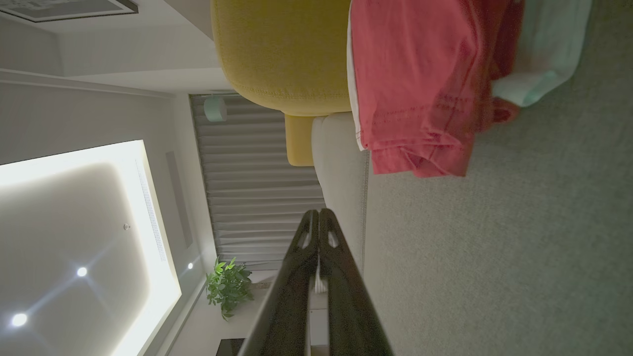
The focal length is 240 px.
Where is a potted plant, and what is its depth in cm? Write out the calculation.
Location: (227, 281)
Edges: (208, 300), (246, 269)
Size in pixels = sqrt((246 - 208)^2 + (300 - 269)^2) = 49 px
True size ≈ 71.3 cm
Depth = focal length * true size / size in pixels = 240 * 71.3 / 49 = 349.2 cm
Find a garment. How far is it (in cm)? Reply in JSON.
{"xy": [433, 48], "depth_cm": 11.7}
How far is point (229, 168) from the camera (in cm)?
390.3
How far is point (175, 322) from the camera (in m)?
3.297
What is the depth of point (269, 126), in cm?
373.5
